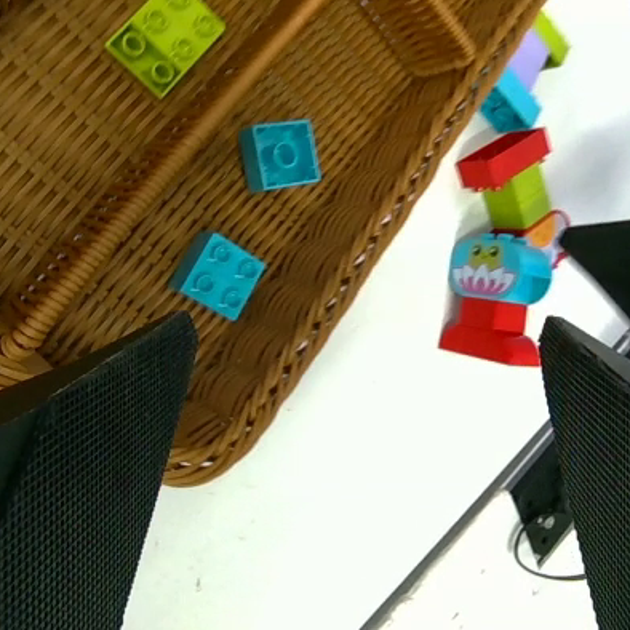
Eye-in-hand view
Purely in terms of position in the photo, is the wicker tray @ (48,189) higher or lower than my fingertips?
higher

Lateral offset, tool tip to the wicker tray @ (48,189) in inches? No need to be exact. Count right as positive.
-6

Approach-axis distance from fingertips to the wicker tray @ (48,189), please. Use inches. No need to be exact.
4

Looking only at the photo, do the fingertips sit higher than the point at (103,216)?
no

